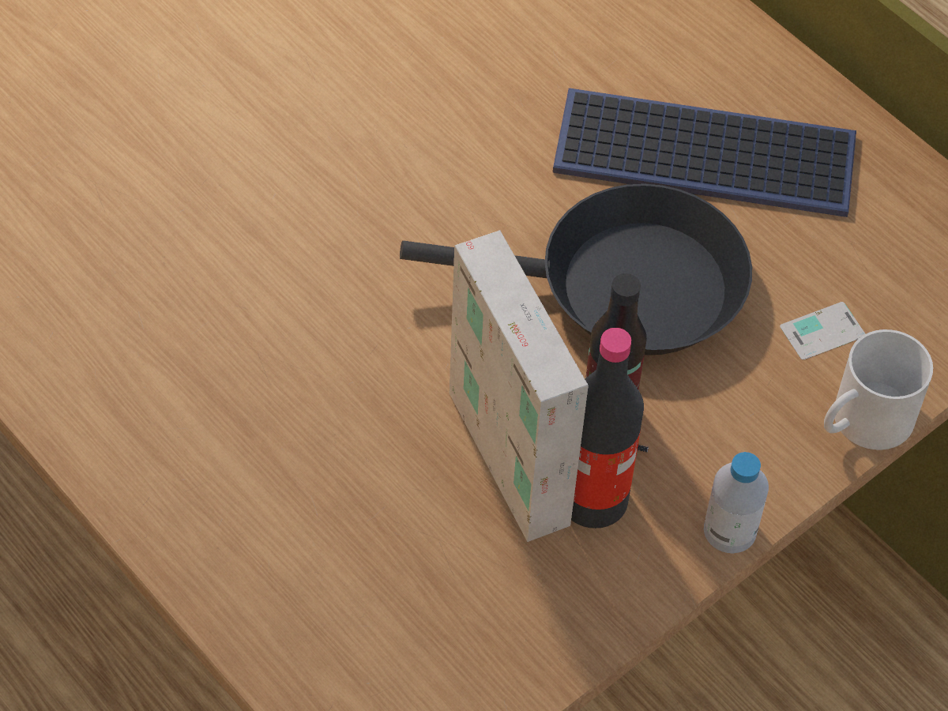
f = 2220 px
Input: How big is the keyboard at pixel x=706, y=152 along its longest side? Give it in metres. Leave out the unit.
Output: 0.36
Input: What's the straight distance from the pan at pixel x=648, y=245 over to the keyboard at pixel x=706, y=152? Give it in metres. Leave out the unit.
Output: 0.16
Input: Which one is farther, camera-wise: the keyboard at pixel x=706, y=152 or the box at pixel x=515, y=385?
Output: keyboard
